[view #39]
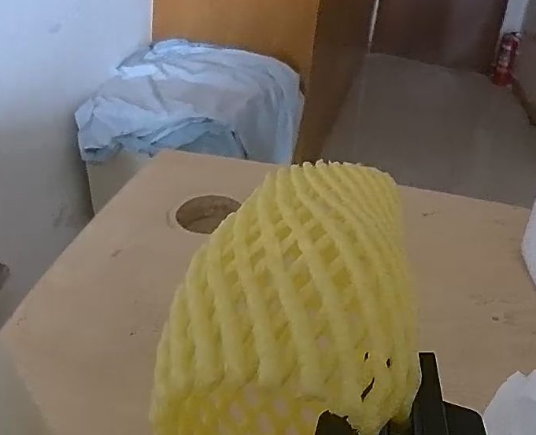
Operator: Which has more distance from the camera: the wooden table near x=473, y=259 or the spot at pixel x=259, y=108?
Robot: The spot at pixel x=259, y=108
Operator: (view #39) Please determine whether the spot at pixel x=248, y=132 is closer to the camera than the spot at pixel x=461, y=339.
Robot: No
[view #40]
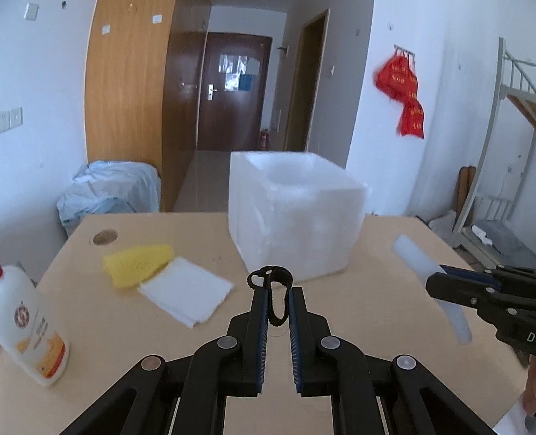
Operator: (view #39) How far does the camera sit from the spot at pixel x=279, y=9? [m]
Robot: 1.447 metres
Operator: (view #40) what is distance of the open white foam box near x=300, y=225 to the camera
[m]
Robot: 0.319 metres
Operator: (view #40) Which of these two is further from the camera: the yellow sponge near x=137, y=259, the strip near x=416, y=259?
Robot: The yellow sponge
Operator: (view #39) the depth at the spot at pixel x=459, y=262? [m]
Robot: 0.353 metres
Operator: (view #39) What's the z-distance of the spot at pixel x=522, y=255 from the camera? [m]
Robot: 0.357 metres
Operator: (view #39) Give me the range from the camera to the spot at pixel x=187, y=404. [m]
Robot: 0.103 metres
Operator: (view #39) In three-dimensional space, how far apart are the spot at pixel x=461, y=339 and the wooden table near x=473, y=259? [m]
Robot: 0.093 metres
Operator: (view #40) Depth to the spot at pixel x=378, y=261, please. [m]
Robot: 0.449 metres
